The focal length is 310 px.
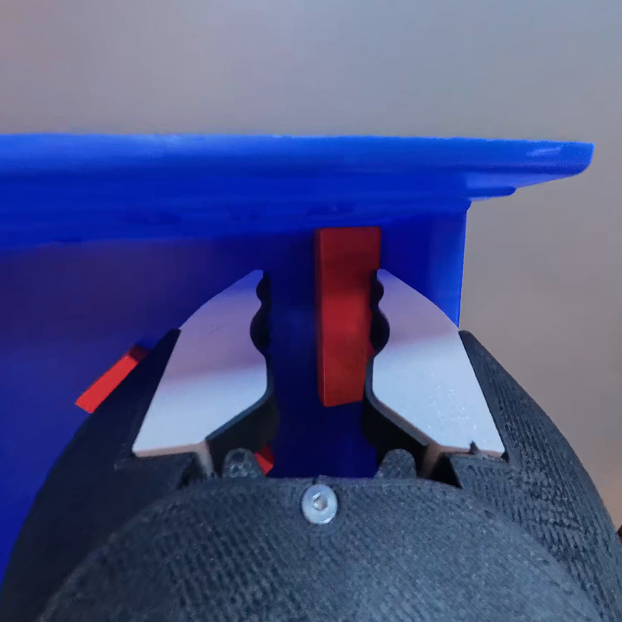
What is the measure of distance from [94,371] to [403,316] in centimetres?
14.1

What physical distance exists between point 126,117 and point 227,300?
0.088 metres

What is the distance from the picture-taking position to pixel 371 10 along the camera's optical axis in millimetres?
126

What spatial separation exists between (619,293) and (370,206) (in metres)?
0.228

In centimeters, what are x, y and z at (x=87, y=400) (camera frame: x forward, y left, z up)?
(13.2, 9.2, -3.6)

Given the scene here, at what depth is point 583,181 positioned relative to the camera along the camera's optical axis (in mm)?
172

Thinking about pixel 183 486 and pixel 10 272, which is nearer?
pixel 183 486

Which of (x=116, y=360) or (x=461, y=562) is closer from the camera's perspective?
(x=461, y=562)

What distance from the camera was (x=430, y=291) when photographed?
11.7 centimetres

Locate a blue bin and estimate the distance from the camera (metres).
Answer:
(232, 175), 0.048 metres

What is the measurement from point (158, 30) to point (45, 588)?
165 millimetres

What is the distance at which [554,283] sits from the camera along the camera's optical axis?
0.189m

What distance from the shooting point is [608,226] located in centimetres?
18.5

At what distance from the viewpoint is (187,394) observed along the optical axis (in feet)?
0.246

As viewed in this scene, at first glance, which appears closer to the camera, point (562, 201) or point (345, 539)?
point (345, 539)

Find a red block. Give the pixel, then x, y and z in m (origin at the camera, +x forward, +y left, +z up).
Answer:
(345, 309), at (0.140, -0.016, 0.002)

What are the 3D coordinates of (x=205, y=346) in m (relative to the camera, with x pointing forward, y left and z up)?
(0.088, 0.029, -0.009)

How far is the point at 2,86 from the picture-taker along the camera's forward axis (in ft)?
0.365

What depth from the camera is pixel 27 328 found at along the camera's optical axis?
0.135 metres
